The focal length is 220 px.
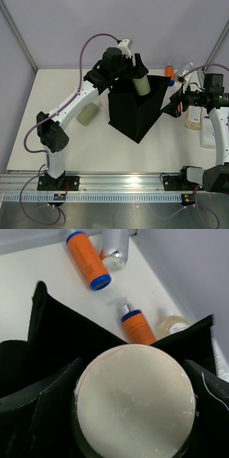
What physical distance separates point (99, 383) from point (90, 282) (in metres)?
0.446

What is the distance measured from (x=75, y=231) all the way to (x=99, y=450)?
22.09 inches

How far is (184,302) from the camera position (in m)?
0.679

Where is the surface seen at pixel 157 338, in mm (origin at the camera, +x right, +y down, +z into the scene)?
(116, -12, 570)

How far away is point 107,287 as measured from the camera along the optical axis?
56.0 centimetres

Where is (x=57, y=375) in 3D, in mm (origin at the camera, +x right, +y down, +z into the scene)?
(-29, 17, 118)

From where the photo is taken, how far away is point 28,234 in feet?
1.700

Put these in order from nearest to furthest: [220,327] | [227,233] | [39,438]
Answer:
[39,438]
[227,233]
[220,327]

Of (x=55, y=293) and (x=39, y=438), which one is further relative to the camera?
(x=55, y=293)

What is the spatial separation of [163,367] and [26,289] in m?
0.451

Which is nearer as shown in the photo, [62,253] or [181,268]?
[62,253]

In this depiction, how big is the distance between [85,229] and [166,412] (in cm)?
62.3

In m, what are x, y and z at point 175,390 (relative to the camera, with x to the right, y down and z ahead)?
(0.027, 0.021, 0.095)

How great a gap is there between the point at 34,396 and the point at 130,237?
67.1 cm

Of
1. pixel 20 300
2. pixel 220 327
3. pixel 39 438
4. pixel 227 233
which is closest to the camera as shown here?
pixel 39 438

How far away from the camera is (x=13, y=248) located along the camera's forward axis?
499 mm

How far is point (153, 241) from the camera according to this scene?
0.697 metres

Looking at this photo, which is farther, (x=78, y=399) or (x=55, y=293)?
(x=55, y=293)

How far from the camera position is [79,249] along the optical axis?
0.506 m

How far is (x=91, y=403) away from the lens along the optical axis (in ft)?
0.309

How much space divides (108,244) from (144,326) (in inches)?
8.74

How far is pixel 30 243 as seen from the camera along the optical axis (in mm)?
522

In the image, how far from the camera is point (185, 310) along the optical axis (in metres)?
0.665
